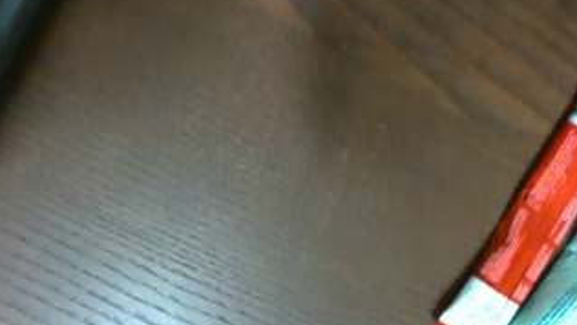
Input: How far away from the viewer does the spot at pixel (x=37, y=291) sit, in mm?
Output: 265
Input: So how far is the spot at pixel (x=199, y=139) from the spot at pixel (x=322, y=161), in mm?
Output: 52
Input: Depth reading at the spot at pixel (x=559, y=229), in mm?
Output: 249
Input: i need the depth for the spot at pixel (x=322, y=161)
In mm, please.
Output: 261
Input: 100 mm — is the spot at pixel (x=199, y=139) closer than that to the camera? Yes or no?
Output: No.
